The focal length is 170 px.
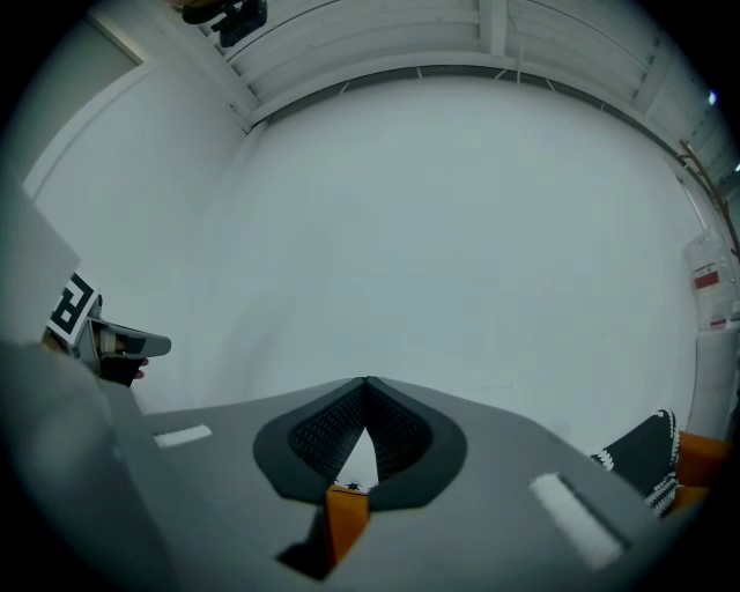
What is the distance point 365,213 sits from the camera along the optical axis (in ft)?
1.691

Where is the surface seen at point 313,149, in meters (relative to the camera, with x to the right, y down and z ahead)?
(-0.268, -0.708, 0.699)

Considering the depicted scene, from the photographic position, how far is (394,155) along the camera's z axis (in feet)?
1.796

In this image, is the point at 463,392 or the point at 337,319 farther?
the point at 337,319

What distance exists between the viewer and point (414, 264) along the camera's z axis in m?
0.437

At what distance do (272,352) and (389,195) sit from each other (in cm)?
61.5

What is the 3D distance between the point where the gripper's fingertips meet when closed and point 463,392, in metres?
0.363

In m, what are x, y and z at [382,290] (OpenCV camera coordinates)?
(0.035, -0.007, 0.445)

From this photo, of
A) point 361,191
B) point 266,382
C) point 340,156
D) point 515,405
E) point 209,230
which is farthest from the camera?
point 209,230

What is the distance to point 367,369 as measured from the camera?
0.409m

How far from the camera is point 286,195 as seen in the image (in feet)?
2.152

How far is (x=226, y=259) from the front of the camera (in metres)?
0.685

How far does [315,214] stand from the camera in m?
0.574

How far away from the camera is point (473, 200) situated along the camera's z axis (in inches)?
16.89

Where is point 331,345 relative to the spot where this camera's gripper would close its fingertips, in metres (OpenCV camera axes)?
(-0.091, 0.085, 0.343)

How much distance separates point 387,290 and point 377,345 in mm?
138

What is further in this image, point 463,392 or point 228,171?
point 228,171

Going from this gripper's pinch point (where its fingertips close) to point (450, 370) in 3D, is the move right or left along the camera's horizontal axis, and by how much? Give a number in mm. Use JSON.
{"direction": "right", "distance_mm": 193}

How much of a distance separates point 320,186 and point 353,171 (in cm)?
13.7

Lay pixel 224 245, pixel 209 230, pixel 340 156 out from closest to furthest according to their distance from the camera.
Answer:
pixel 340 156, pixel 224 245, pixel 209 230

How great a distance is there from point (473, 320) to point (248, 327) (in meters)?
0.700

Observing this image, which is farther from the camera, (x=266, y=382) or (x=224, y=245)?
(x=224, y=245)

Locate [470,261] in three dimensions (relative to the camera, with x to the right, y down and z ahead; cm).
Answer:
(25.4, -7.9, 39.8)

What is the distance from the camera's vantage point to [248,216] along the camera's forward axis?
70.9 cm

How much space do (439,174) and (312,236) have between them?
0.466 metres

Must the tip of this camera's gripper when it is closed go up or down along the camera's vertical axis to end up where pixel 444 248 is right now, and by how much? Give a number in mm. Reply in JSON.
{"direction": "up", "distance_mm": 171}

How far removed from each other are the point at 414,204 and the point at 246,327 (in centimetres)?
69.7
